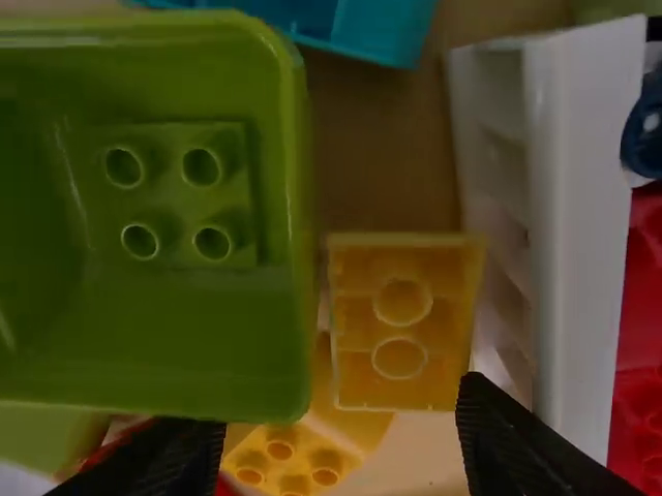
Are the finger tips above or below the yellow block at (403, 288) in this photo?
Below.

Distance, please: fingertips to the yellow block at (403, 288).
3.1 cm.

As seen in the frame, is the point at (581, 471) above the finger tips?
No.

